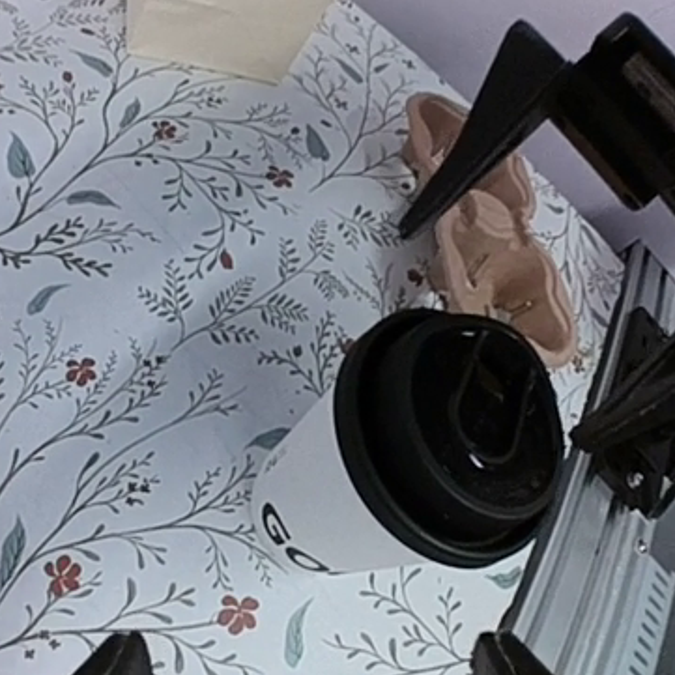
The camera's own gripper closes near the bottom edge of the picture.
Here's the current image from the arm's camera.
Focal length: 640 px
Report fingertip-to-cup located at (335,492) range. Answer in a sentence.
The gap between the jaw tips and the cup located at (335,492) is about 4.0 in.
